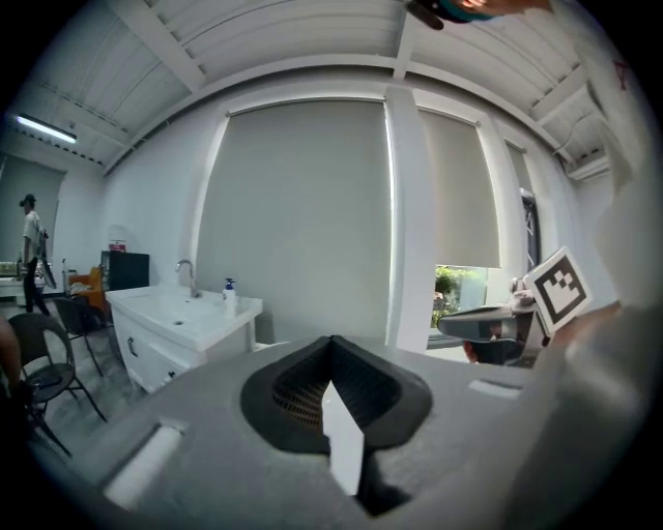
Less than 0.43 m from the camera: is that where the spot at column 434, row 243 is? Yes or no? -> No
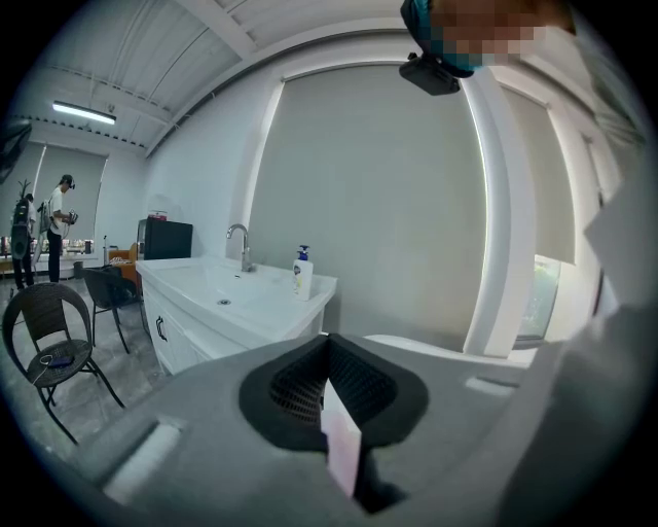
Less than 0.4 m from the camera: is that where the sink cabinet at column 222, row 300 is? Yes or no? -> No
